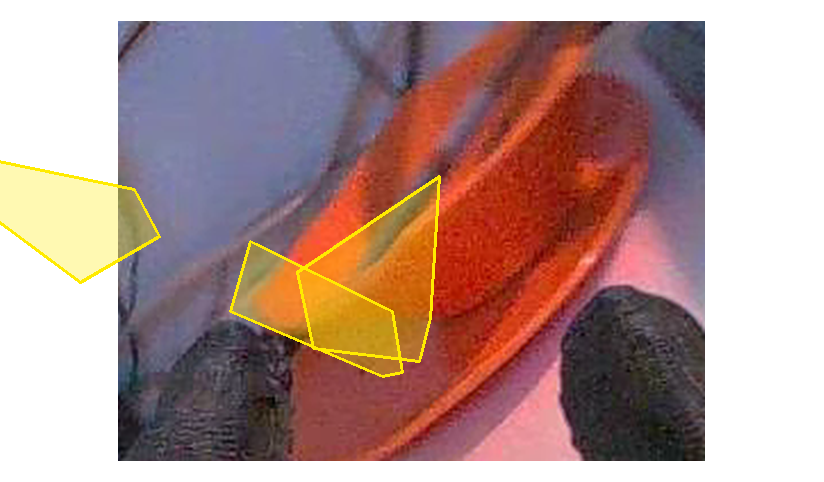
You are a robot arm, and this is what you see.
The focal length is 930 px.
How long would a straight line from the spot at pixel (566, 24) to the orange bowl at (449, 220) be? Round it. 0.09 m
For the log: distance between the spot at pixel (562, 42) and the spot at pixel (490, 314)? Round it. 0.11 m
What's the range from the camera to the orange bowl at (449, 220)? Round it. 0.32 m
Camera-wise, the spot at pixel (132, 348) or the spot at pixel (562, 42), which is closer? the spot at pixel (562, 42)
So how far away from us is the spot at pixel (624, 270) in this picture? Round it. 0.33 m
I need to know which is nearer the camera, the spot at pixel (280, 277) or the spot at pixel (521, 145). the spot at pixel (521, 145)
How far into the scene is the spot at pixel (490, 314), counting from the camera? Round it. 0.37 m
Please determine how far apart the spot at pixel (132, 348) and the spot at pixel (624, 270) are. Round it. 0.41 m
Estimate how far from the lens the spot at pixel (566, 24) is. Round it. 0.35 m
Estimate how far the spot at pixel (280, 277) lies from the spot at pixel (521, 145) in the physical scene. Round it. 0.16 m
